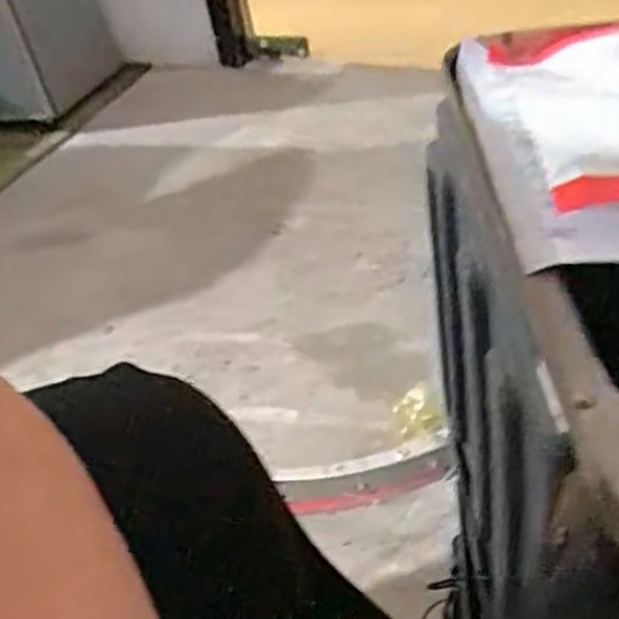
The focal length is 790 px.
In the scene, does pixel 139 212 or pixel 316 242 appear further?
pixel 139 212

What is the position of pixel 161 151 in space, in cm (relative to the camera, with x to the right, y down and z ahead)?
(-30.6, -32.5, 194.9)

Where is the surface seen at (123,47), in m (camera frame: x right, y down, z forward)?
(-0.442, -0.633, 2.320)

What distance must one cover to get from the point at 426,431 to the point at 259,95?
1470mm

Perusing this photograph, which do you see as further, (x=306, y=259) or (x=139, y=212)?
(x=139, y=212)

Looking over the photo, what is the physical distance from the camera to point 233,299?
1504mm

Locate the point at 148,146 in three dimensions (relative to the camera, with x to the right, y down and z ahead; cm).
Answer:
(-33.5, -33.8, 196.9)

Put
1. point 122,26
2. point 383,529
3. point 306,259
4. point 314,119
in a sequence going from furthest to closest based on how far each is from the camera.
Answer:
point 122,26, point 314,119, point 306,259, point 383,529

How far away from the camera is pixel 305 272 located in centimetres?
149.3

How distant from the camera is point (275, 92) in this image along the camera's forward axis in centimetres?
227.9

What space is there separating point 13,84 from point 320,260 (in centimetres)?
100.7

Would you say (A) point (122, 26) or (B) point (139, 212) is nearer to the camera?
(B) point (139, 212)

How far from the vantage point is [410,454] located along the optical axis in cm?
98.4

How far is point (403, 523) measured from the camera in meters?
0.971

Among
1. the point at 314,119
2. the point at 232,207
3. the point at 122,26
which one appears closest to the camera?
the point at 232,207

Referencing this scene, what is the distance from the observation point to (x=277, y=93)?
227.5cm

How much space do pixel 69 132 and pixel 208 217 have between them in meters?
0.572

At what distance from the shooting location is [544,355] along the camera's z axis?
0.241 meters

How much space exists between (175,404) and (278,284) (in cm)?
111.2

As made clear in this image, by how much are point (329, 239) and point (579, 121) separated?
1247 millimetres

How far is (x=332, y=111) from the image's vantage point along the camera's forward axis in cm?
201.7

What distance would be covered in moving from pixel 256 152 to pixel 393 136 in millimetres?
308

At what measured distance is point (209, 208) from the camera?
5.805ft
